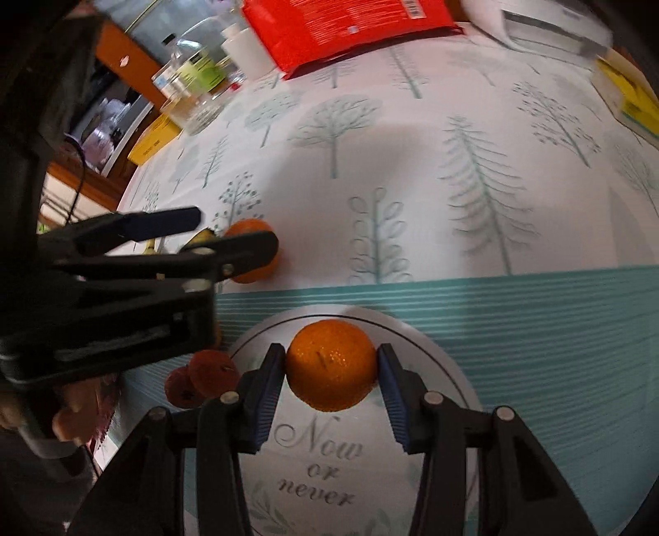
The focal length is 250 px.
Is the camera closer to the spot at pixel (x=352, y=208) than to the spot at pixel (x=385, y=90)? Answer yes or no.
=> Yes.
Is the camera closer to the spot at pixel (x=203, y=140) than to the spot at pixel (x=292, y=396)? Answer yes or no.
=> No.
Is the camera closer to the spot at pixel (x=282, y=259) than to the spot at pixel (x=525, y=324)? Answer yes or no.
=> No.
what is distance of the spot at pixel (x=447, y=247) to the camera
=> 0.139 m.
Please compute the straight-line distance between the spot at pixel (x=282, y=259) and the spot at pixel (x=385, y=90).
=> 0.207 m.
